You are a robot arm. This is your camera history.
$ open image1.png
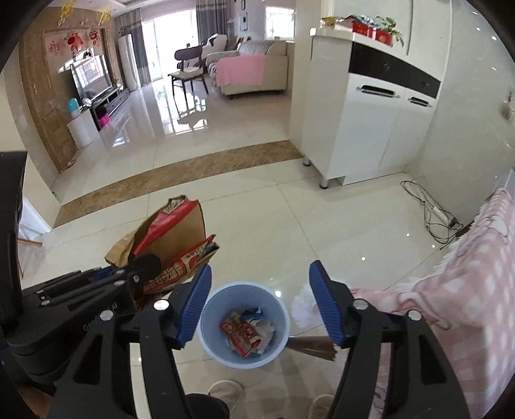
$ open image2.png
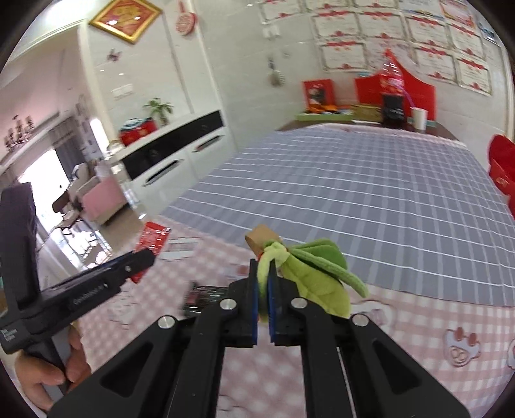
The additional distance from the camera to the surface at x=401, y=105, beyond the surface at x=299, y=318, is 50cm.
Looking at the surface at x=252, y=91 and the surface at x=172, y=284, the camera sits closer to the surface at x=172, y=284.
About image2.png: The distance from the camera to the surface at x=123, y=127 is 95cm.
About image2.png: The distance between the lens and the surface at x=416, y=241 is 22cm.
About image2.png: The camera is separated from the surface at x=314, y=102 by 95cm.
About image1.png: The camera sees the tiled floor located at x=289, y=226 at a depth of 96cm.
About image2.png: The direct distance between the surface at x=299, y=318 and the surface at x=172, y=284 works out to 26cm.
